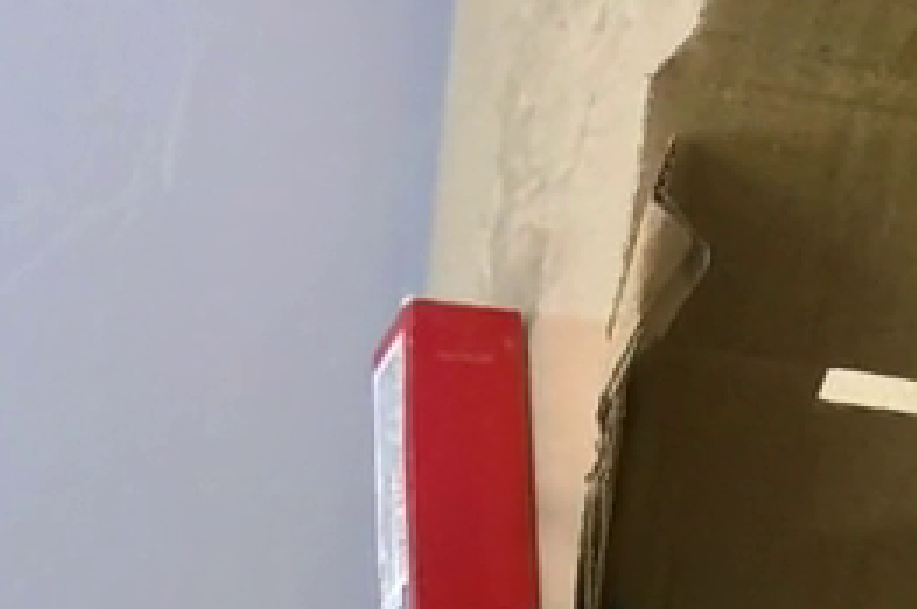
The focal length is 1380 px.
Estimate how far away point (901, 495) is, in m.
0.14
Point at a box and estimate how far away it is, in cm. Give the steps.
Pixel: (456, 526)
Opposite edges: (378, 538), (532, 532)
Size in pixels = √((532 − 378)² + (538 − 532)²) = 154 px
Real size ≈ 5.3 cm
Depth = focal length × real size / size in pixels = 1380 × 5.3 / 154 = 47.5 cm
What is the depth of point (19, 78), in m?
0.60
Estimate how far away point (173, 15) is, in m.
0.62
